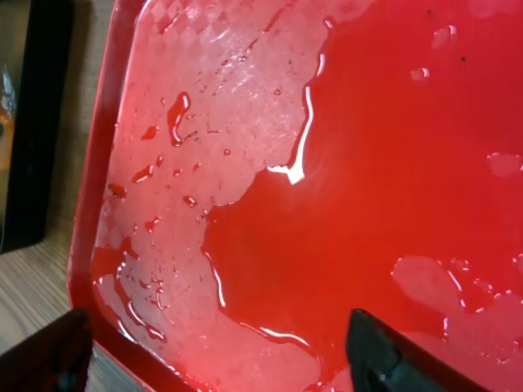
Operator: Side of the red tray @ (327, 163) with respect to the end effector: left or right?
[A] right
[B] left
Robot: A
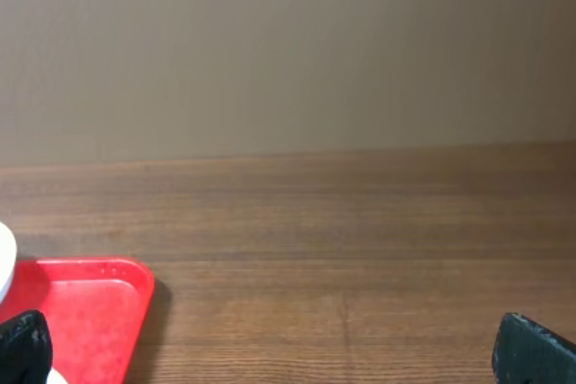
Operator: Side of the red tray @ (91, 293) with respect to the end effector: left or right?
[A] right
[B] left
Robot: B
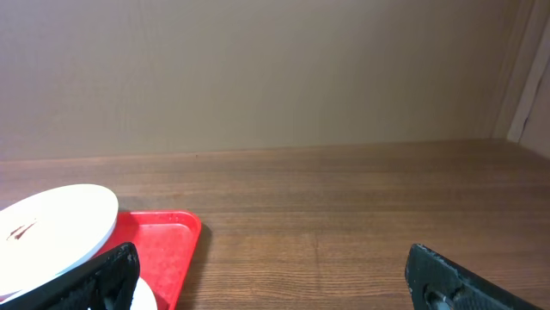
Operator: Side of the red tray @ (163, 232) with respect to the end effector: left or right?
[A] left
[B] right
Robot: A
